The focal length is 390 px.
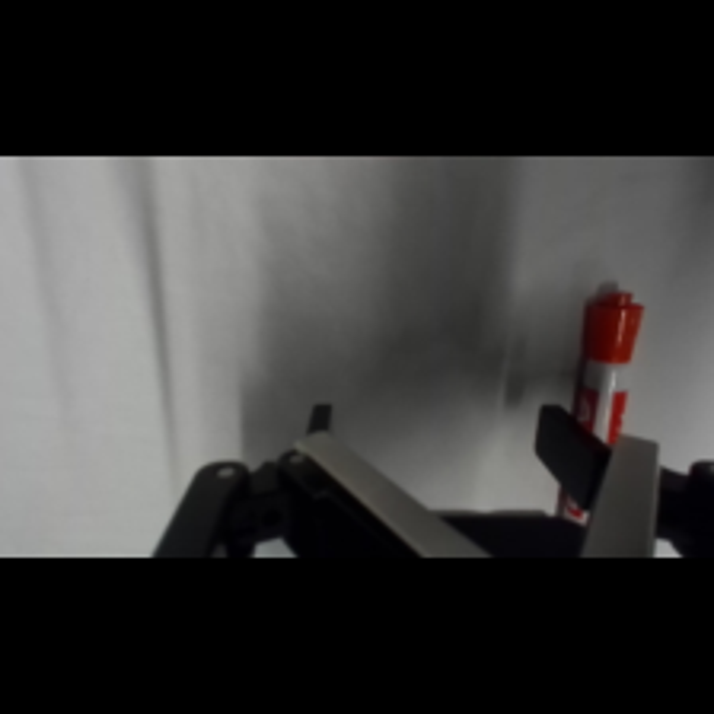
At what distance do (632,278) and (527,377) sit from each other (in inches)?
2.36

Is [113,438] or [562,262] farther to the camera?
[113,438]

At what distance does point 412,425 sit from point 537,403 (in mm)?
59

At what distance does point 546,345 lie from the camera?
0.17 meters

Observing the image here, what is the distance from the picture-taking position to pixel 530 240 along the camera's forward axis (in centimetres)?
16.2

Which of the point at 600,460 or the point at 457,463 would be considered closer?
the point at 600,460

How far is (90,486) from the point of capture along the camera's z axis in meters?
0.20

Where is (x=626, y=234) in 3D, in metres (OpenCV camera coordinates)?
(0.112, -0.053, 0.161)

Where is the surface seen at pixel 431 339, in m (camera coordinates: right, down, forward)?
(0.033, -0.010, 0.174)

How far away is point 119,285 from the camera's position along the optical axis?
16.8cm

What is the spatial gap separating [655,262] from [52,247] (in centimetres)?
25.6

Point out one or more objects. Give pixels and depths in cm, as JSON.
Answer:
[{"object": "red pen", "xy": [604, 364], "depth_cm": 16.6}]

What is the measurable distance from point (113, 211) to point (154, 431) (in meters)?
0.10

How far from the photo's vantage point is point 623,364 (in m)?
0.16

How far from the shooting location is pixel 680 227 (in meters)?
0.16

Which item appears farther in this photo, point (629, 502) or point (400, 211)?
point (400, 211)

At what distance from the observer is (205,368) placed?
17.8cm

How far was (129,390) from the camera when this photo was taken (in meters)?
0.18
